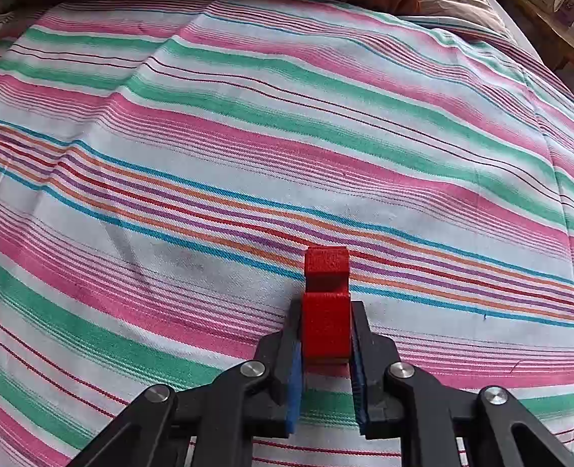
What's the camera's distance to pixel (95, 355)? 0.103 m
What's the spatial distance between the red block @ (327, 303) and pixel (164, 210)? 0.084 m
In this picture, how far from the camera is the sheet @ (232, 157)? 0.150 m
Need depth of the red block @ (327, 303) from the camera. 0.102 m
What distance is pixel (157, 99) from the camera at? 0.160 m
